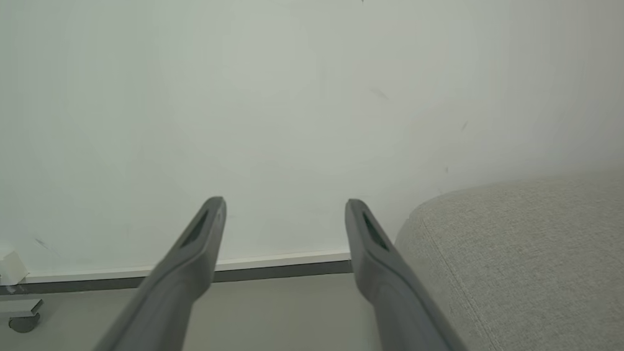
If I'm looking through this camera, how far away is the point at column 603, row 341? 20.3 cm.
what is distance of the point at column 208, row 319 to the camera 68.6 cm.
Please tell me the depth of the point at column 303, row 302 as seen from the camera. 70.0 cm.
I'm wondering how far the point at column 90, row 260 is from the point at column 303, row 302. 59.0 cm.
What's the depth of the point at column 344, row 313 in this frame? 66.3 cm.
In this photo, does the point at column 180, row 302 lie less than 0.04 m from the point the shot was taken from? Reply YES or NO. NO.
